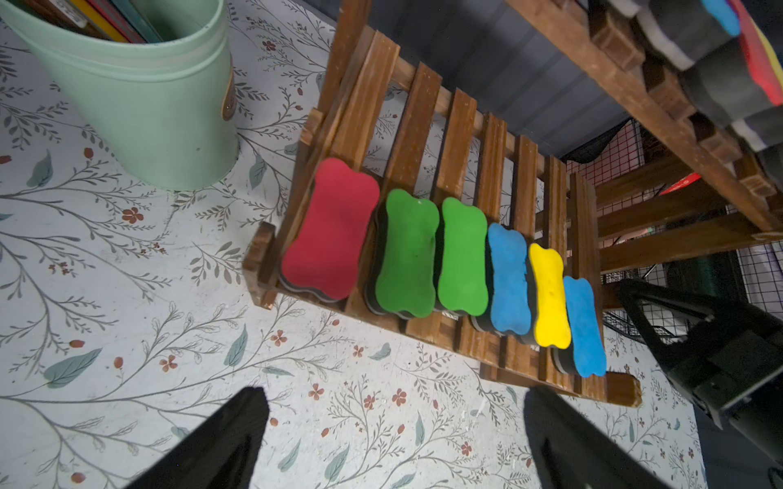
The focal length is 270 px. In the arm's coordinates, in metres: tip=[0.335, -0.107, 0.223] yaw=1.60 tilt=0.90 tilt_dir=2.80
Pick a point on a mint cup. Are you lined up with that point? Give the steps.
Mint cup: pixel (140, 105)
Where the gripper would land if lowered vertically: (304, 367)
Error right in the picture ≈ -0.133 m
Error up in the picture ≈ 0.151 m
Picture right, in the arm's axes = (cos(yaw), sin(yaw)) = (cos(1.60), sin(1.60)) = (-0.029, 1.000)
Picture up, in the arm's axes = (-sin(yaw), cos(yaw)) = (-1.000, -0.029)
Move = error right × picture right + error up × picture up = -0.133 × (-0.029, 1.000) + 0.151 × (-1.000, -0.029) = (-0.147, -0.137) m
Target = tip + move = (0.335, -0.107) + (-0.147, -0.137) = (0.188, -0.244) m
Distance to move = √((-0.147)² + (-0.137)²) = 0.201 m
Lined up (within 0.02 m)? 0.201 ≥ 0.02, so no
